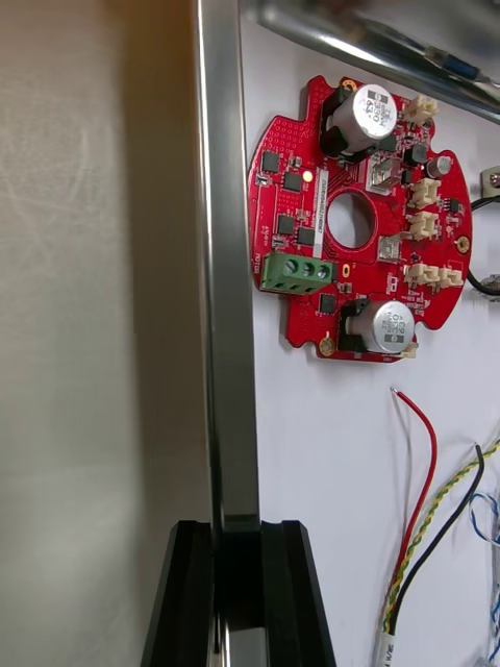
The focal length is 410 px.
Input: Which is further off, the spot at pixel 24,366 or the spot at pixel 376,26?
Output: The spot at pixel 376,26.
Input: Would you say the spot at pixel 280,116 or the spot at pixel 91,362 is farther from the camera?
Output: The spot at pixel 280,116.
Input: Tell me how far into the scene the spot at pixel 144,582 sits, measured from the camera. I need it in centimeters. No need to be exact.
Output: 12 centimeters.
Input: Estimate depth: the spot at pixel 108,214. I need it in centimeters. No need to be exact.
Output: 11 centimeters.
